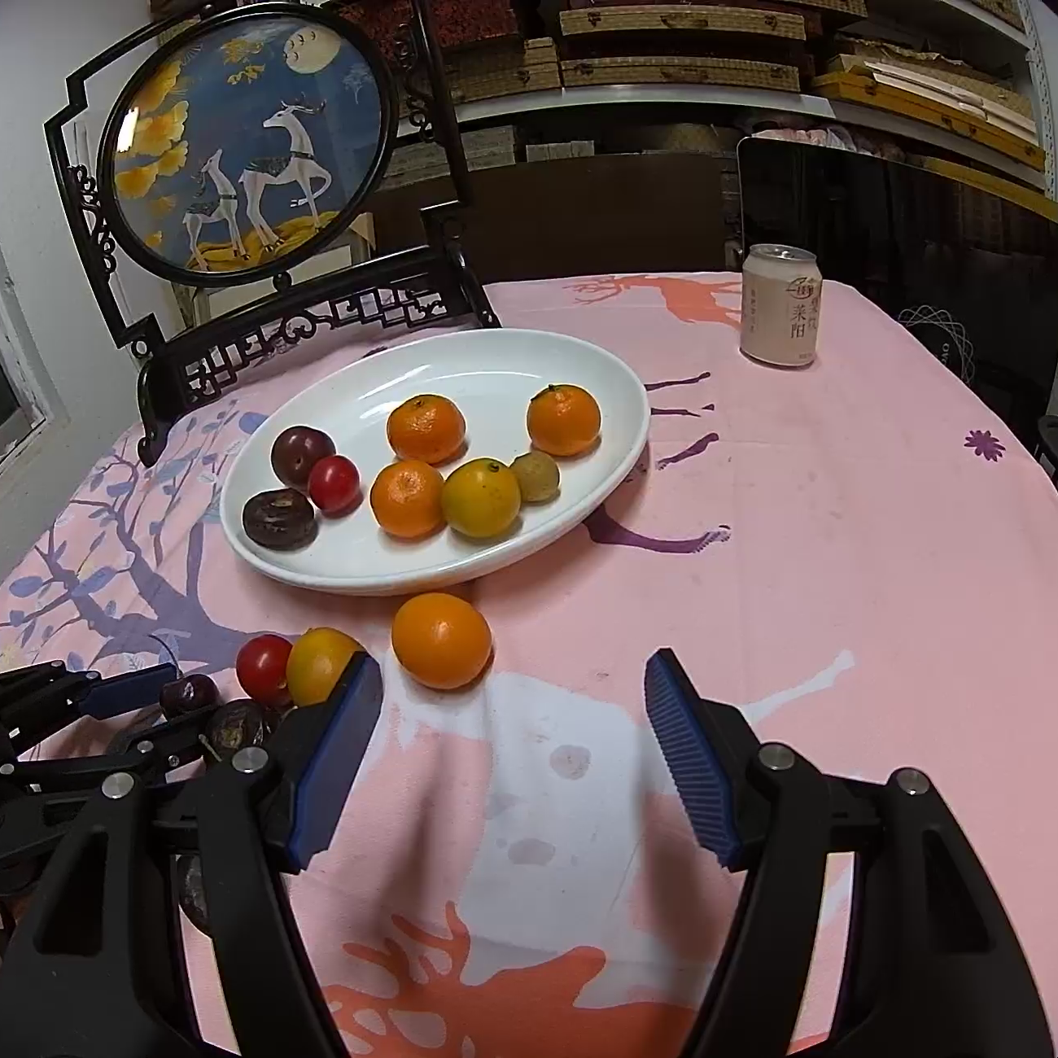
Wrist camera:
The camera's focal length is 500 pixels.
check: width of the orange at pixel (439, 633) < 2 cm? no
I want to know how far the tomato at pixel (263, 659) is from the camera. approx. 18 cm
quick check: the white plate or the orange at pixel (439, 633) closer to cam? the orange
